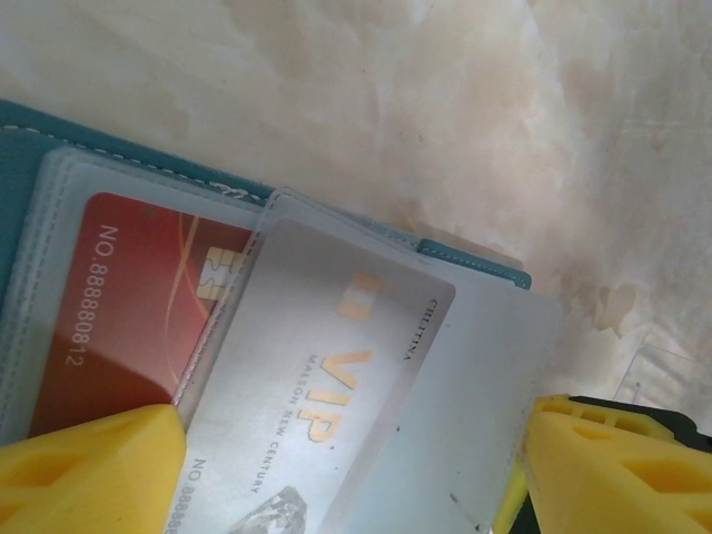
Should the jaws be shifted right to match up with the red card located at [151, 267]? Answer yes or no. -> no
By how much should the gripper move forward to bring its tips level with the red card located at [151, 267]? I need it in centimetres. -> 0.7 cm
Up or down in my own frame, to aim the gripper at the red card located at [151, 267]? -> up
